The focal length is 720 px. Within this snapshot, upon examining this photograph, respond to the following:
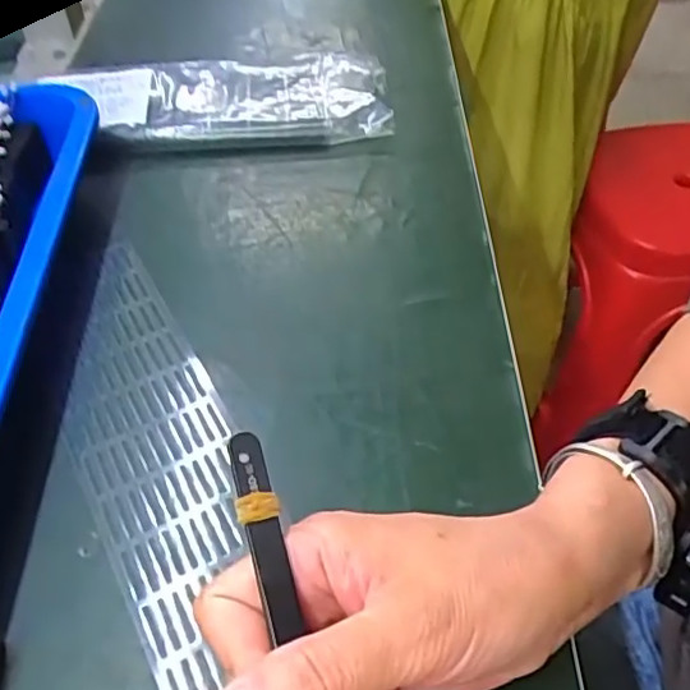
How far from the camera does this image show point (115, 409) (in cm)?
34.2

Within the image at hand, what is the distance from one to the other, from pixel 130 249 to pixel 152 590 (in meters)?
0.20

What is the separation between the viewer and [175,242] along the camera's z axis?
415 millimetres

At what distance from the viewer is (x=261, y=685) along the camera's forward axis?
192 millimetres

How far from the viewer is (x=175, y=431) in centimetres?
33.3

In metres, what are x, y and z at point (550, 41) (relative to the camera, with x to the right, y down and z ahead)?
(0.206, -0.305, 0.727)

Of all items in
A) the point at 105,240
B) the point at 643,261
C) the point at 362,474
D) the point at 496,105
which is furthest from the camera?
the point at 643,261

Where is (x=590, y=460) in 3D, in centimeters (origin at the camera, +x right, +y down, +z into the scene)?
(9.2, 4.3, 27.2)

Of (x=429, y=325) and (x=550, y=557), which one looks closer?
(x=550, y=557)

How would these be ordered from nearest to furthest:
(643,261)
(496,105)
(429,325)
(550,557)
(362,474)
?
1. (550,557)
2. (362,474)
3. (429,325)
4. (496,105)
5. (643,261)

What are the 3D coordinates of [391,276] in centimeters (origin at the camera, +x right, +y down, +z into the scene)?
(2.5, -3.7, 39.3)

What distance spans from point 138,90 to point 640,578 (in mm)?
423

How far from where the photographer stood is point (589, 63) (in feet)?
2.47

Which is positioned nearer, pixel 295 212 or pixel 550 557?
pixel 550 557

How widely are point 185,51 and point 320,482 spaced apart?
71.8cm

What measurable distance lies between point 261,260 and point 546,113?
52.2 cm

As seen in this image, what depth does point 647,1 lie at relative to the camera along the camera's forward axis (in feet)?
2.42

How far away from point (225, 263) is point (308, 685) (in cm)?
25.4

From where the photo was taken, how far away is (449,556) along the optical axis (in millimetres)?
220

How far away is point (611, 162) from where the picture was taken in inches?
39.04

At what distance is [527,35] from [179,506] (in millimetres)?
607

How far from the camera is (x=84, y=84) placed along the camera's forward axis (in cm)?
49.9

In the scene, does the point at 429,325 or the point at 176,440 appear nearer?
the point at 176,440
